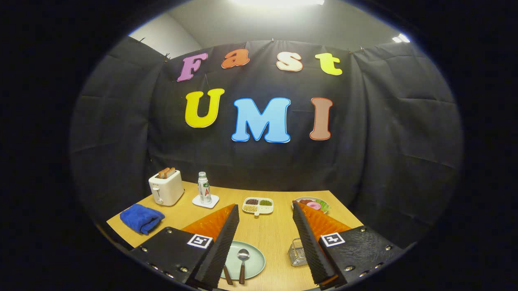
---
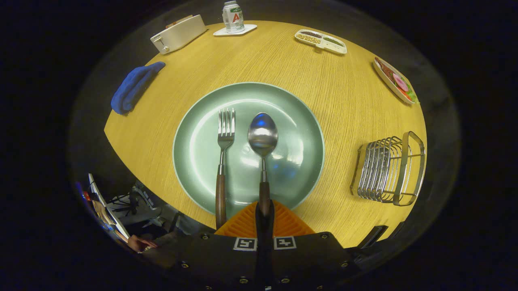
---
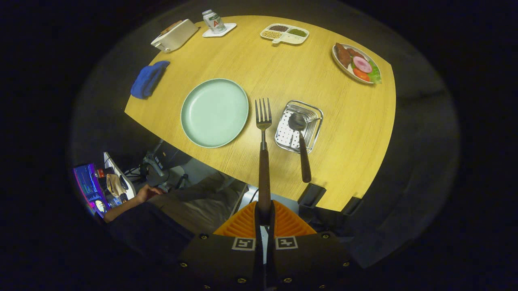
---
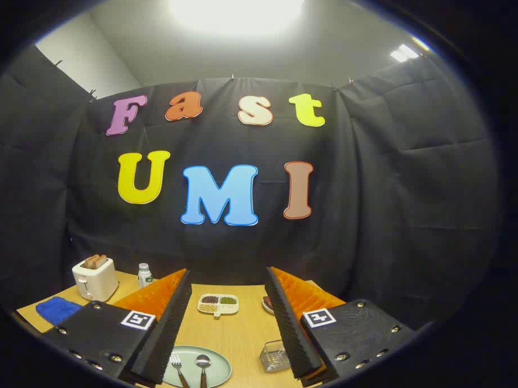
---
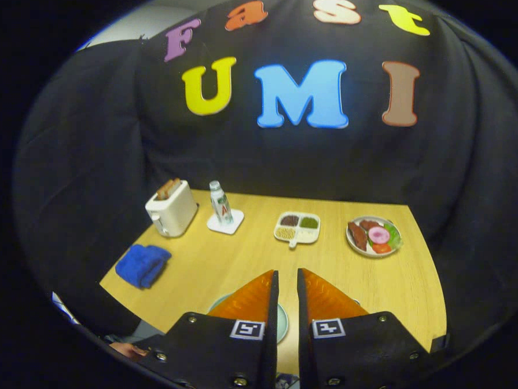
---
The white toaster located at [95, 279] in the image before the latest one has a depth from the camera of 38.1 centimetres.
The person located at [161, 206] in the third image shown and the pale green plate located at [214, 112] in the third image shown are 37.1 centimetres apart.
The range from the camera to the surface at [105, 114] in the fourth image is 77.4 centimetres.
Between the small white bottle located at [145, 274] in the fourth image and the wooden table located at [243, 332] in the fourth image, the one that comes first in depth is the wooden table.
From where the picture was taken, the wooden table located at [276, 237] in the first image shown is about 39.0 centimetres away.
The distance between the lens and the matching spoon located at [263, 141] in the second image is 16.7 centimetres.
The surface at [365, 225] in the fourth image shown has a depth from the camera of 77.3 centimetres.
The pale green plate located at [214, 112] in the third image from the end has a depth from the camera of 33.4 centimetres.
